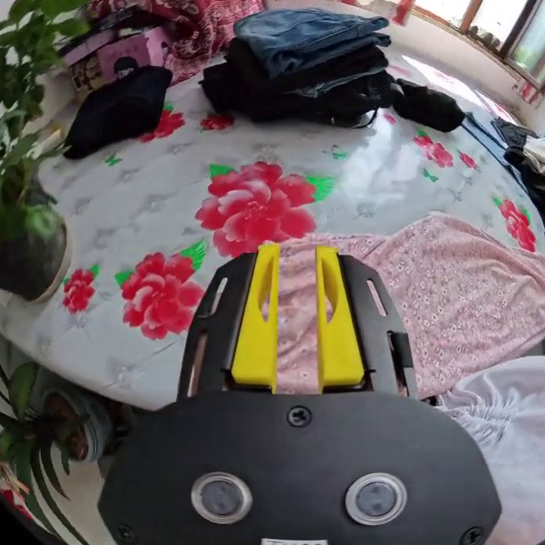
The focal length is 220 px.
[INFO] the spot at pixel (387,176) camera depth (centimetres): 37.8
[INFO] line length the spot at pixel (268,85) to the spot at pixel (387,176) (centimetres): 30.1
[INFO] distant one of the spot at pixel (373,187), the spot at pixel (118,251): spot at pixel (373,187)
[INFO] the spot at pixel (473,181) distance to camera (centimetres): 39.4
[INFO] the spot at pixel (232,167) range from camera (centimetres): 36.8
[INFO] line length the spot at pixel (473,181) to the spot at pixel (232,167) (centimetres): 62.2
